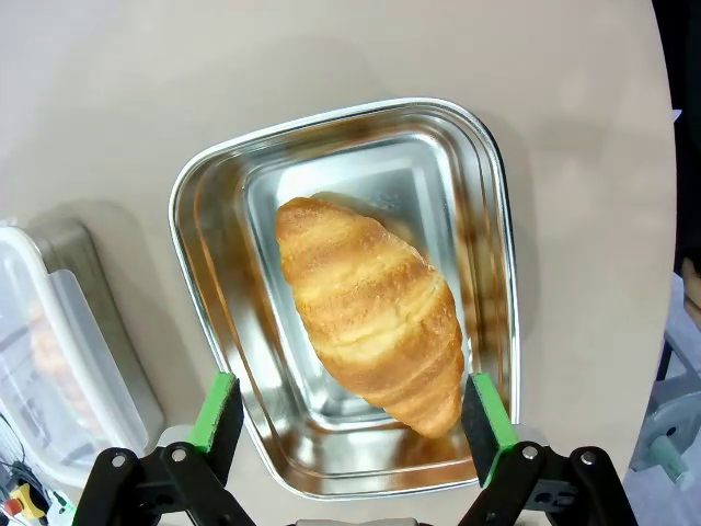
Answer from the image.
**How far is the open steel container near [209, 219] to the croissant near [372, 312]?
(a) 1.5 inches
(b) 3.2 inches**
b

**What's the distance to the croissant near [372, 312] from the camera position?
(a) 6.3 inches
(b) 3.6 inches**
a

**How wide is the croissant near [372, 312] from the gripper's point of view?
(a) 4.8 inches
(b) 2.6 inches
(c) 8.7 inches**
b

